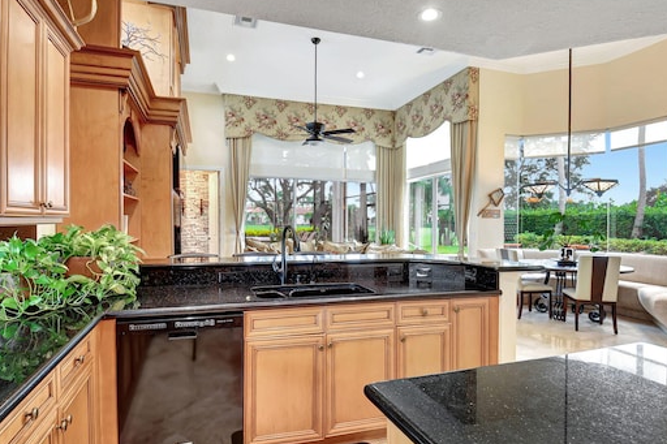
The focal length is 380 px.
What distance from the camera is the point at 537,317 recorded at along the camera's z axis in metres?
5.60

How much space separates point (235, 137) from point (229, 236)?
1854 mm

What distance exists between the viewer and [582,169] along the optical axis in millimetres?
6433

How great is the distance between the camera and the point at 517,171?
6.38 metres

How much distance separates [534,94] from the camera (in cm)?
621

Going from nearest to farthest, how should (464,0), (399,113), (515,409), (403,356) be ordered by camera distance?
(515,409) → (464,0) → (403,356) → (399,113)

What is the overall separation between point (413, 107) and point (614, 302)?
14.9 feet

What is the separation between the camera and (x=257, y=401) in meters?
2.07

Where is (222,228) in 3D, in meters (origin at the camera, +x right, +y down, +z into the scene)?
(-2.11, 0.12, 7.08)

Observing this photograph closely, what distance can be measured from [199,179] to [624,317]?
729 centimetres

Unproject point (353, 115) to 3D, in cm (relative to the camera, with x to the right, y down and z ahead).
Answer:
(40, -223, 794)

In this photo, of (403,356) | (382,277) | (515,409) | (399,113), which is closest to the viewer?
(515,409)

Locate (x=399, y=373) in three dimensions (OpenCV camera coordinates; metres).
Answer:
(0.39, 0.91, 2.33)

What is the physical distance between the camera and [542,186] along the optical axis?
19.3 feet

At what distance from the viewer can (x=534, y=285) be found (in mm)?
5583

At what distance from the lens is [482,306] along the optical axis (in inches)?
99.4

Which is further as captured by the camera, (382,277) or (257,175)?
(257,175)

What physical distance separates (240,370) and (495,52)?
8.25ft

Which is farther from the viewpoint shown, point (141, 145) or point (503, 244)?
point (503, 244)

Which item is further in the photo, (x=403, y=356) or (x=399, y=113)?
(x=399, y=113)

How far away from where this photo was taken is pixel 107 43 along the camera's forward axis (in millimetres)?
2385

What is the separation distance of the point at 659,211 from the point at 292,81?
19.8ft

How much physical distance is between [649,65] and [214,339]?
22.5ft
